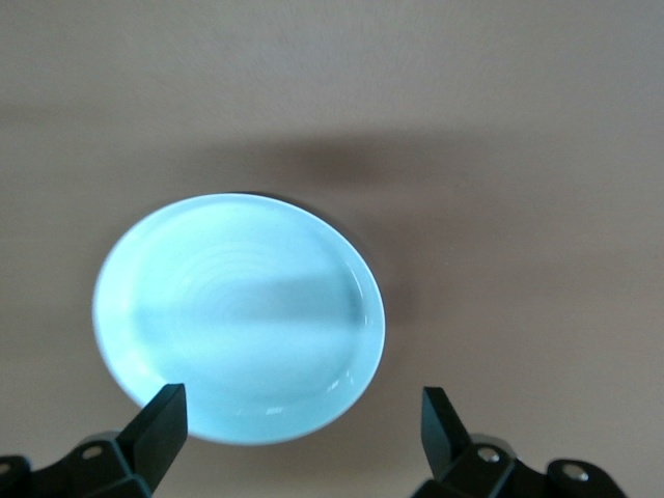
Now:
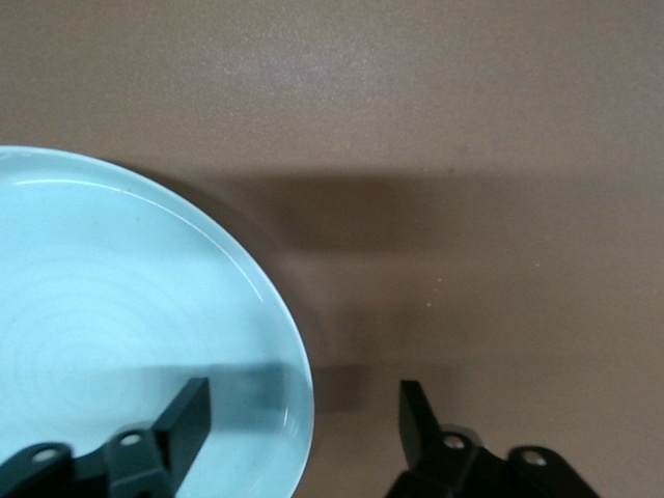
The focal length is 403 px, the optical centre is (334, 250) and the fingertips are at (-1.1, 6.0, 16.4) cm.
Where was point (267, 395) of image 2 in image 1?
[354, 313]
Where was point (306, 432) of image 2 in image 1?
[380, 329]
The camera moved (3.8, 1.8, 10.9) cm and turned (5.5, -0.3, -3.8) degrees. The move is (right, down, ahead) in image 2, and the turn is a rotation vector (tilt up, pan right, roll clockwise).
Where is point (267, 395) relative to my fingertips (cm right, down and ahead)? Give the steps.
Match in image 1: (354, 313)
Lens distortion: small
With the camera's turn undone = (354, 313) rotated by (-5.5, 0.3, 3.8) degrees = (351, 355)
Shift in x = 351 - 267 = 84 px
Pixels from centre = 351 - 334 = 17 px
Depth = (focal length · move right - pixels from centre · move ahead) / shift = (403 · 3.8 - 17 · 10.9) / 84 = (1531.4 - 185.3) / 84 = 1346.1 / 84 = 16.0 cm
Right of the camera = (x - centre x) · depth / focal length = (267 - 334) · 16.0 / 403 = -2.7 cm
Down from the camera = (y - centre y) · depth / focal length = (395 - 250) · 16.0 / 403 = 5.8 cm
From the fingertips = (right, down, depth) - fingertips = (-2.7, 5.8, 16.0) - (-1.1, 6.0, 16.4) = (-1.6, -0.2, -0.4) cm
Is that point where the fingertips would close? yes
